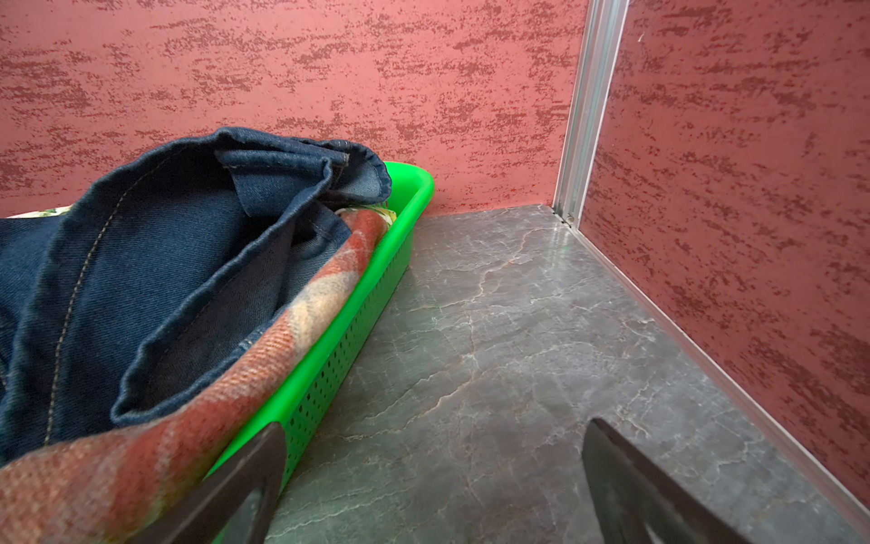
Raising the minimum range of a depth filter until one of the plaid skirt near x=118, y=470 or the denim skirt near x=141, y=263 is dropped, which goes first? the plaid skirt
The plaid skirt near x=118, y=470 lands on which side, right or left, if the image is flipped side-to-side? right
Relative to the denim skirt near x=141, y=263, is steering to the left a move toward or away from it? toward
